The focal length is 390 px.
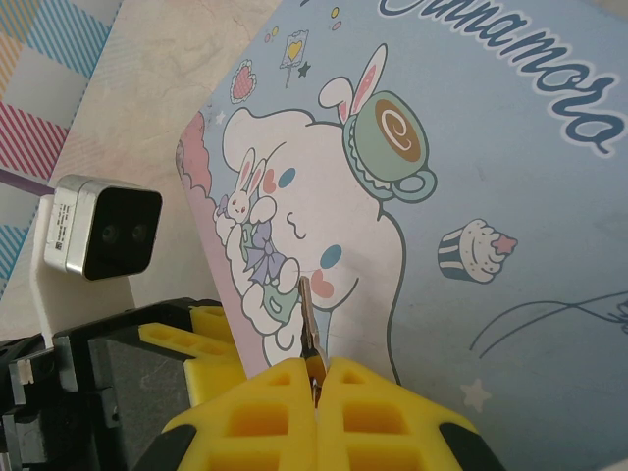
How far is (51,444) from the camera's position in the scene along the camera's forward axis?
0.138m

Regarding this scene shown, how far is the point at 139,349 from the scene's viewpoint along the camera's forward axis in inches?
5.44

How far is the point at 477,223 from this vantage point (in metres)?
0.090

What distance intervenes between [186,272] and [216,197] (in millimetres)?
144

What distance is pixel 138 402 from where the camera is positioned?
139 mm

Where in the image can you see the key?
[306,316]

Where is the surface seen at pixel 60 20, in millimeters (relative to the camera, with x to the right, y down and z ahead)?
(-365, -318, 560)

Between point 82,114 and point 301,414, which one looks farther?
point 82,114

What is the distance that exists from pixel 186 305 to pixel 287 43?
13.0cm

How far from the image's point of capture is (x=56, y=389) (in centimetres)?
15.0

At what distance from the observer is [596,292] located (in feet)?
0.240

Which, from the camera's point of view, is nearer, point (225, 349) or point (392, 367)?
point (392, 367)

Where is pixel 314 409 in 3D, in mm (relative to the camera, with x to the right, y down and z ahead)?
(1, 31, 68)

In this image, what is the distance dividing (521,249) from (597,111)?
3.3 cm

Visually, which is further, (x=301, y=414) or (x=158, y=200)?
(x=158, y=200)

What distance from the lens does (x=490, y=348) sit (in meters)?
0.083

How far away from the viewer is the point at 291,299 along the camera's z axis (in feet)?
0.392

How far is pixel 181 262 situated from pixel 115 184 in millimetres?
133
